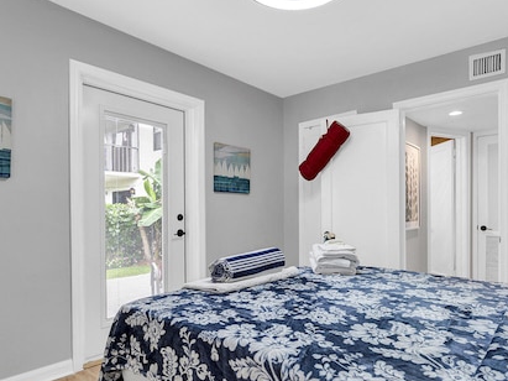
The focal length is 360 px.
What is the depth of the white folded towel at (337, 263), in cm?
223.8
